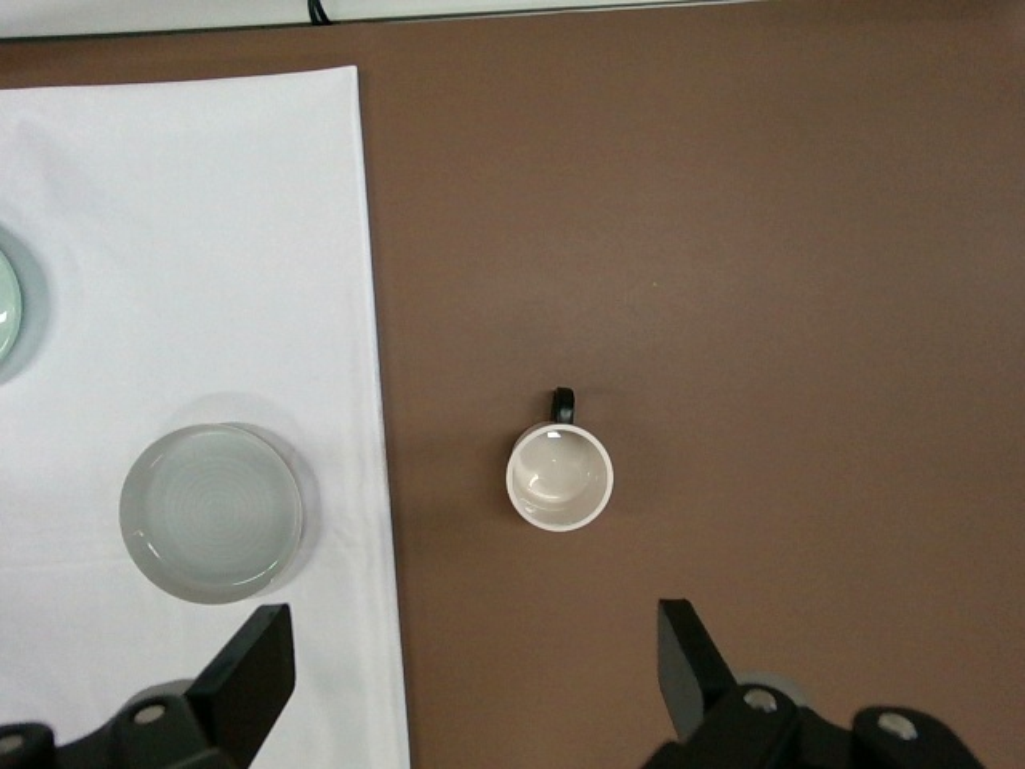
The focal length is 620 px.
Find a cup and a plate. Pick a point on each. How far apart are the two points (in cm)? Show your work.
Cup: at (561, 465), depth ~ 63.4 cm
Plate: at (212, 505), depth ~ 63.1 cm
Difference in the image plane ~ 36.0 cm
Depth difference = 63.4 - 63.1 = 0.3 cm
Total distance = sqrt(difference in the image plane**2 + depth difference**2) = sqrt(36.0**2 + 0.3**2) = 36.0 cm
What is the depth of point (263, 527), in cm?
63.2
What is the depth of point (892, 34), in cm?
61.6
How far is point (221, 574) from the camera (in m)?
0.635
